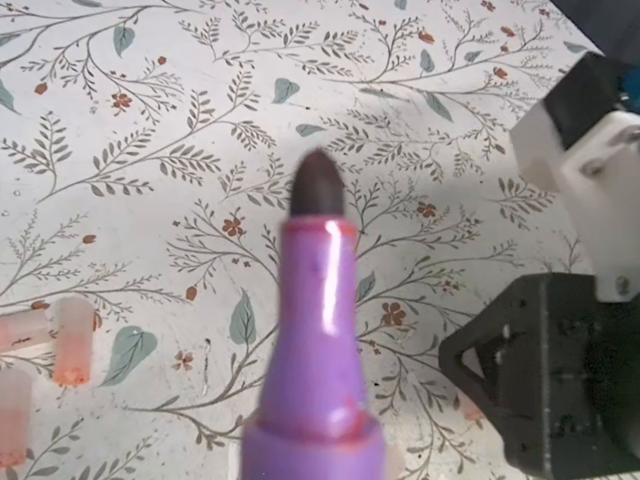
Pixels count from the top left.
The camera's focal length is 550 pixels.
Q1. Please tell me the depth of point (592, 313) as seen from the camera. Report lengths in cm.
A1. It's roughly 20.0 cm from the lens.

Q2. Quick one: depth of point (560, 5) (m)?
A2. Looks like 0.703 m.

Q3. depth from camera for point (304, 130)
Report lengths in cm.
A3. Close to 39.7 cm.

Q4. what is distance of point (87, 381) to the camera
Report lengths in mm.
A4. The camera is 250 mm from point (87, 381).

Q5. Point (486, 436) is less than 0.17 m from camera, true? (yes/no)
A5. no

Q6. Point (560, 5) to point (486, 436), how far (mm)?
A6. About 584 mm.

